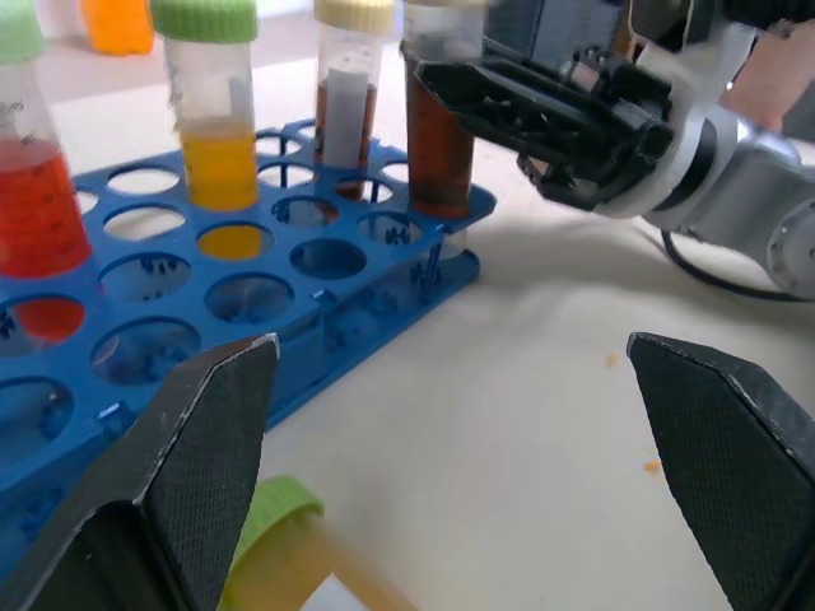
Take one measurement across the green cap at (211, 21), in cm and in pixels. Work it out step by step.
True size ≈ 3.3 cm
Endpoints: (153, 21), (256, 21)
Size in pixels = 256 − 153 = 103 px
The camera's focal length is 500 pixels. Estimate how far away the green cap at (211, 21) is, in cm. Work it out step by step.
Depth = focal length × true size / size in pixels = 500 × 3.3 / 103 = 16.0 cm
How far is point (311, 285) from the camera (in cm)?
17.5
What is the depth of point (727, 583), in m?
0.072
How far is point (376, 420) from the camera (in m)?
0.188
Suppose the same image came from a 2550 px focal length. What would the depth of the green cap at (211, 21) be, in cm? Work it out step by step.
Depth = focal length × true size / size in pixels = 2550 × 3.3 / 103 = 81.7 cm
